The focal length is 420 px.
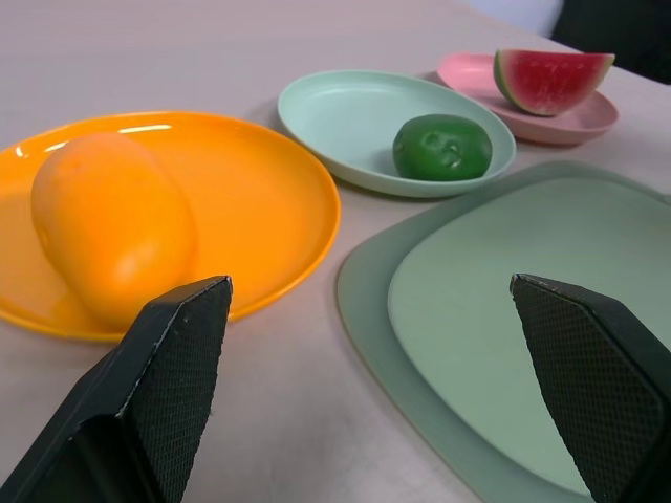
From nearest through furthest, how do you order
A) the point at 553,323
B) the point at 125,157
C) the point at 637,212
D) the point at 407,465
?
1. the point at 553,323
2. the point at 407,465
3. the point at 125,157
4. the point at 637,212

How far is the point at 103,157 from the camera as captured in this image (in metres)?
0.18

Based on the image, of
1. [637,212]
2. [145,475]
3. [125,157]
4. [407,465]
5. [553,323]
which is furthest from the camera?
[637,212]

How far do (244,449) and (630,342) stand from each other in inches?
5.26

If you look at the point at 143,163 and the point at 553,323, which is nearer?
the point at 553,323

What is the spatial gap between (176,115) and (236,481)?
25.1 cm

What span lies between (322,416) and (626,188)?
12.73 inches

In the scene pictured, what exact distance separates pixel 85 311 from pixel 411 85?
0.35m

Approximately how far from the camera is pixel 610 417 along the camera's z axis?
6.6 centimetres

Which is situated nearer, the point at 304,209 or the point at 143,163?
the point at 143,163

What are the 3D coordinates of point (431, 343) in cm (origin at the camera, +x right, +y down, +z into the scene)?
(4.4, 4.2, 19.3)

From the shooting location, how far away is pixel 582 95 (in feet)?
1.22

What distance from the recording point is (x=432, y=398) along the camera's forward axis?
173mm

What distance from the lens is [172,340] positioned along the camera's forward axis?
0.229 feet

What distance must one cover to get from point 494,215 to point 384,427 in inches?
6.86

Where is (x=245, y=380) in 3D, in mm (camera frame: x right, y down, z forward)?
(-39, 54, 174)

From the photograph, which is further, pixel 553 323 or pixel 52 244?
pixel 52 244

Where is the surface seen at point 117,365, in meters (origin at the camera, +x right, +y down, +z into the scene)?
(-0.034, 0.017, 0.063)

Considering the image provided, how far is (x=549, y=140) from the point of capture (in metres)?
0.38

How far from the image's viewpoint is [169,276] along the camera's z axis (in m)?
0.17

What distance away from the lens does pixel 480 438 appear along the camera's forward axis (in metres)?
0.16

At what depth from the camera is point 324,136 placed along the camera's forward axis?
1.084ft

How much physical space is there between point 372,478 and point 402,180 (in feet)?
0.58
